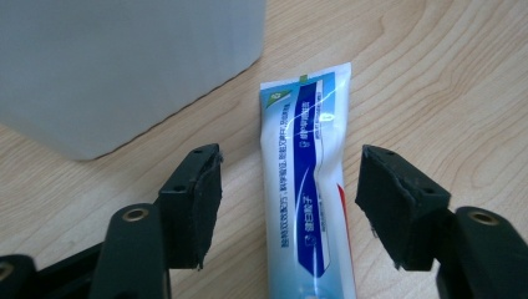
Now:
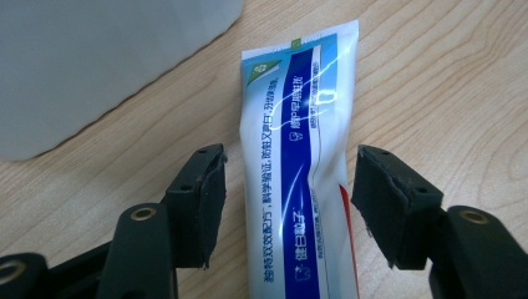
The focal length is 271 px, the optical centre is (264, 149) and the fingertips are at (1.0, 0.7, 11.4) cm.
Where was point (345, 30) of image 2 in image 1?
[341, 70]
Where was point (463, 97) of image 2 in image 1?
[434, 123]
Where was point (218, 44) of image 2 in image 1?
[241, 77]
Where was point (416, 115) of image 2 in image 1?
[397, 135]
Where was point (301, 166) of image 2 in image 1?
[309, 165]
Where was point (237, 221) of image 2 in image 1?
[258, 210]
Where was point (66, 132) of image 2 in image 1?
[121, 140]
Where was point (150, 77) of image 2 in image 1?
[187, 101]
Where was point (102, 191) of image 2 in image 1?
[146, 187]
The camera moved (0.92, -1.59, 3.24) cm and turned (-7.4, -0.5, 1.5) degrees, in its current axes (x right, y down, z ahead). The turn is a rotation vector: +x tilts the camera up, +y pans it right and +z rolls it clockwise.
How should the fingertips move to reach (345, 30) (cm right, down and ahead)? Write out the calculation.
Match in image 1: (341, 70)
Lens distortion: small
Without the rotation = (341, 70) rotated by (7.4, 0.5, -1.5) degrees = (345, 28)
Parallax in y = 28 - 30 = -2 px, too small to triangulate
Estimated depth ≈ 12.2 cm
Right of the camera = (x - centre x) * depth / focal length = (345 - 264) * 12.2 / 271 = 3.6 cm
Down from the camera = (y - centre y) * depth / focal length = (30 - 149) * 12.2 / 271 = -5.4 cm
From the fingertips = (right, down, depth) - fingertips = (3.6, -5.4, 12.2) - (1.0, 0.7, 11.4) = (2.6, -6.1, 0.8) cm
Between the fingers? no
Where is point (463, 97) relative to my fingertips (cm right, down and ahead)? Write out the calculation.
Match in image 1: (434, 123)
Lens distortion: small
Without the rotation = (434, 123) rotated by (7.4, 0.5, -1.5) degrees = (440, 82)
Parallax in x = 440 - 463 = -23 px
Pixels from centre = 440 - 264 = 176 px
Depth = (focal length * move right - pixels from centre * move ahead) / parallax = (271 * 0.92 - 176 * 3.24) / (-23) = (249.32 - 570.24) / (-23) = -320.92 / (-23) = 14.0 cm
Right of the camera = (x - centre x) * depth / focal length = (463 - 264) * 14.0 / 271 = 10.3 cm
Down from the camera = (y - centre y) * depth / focal length = (97 - 149) * 14.0 / 271 = -2.7 cm
From the fingertips = (right, down, depth) - fingertips = (10.3, -2.7, 14.0) - (1.0, 0.7, 11.4) = (9.3, -3.4, 2.6) cm
Between the fingers? no
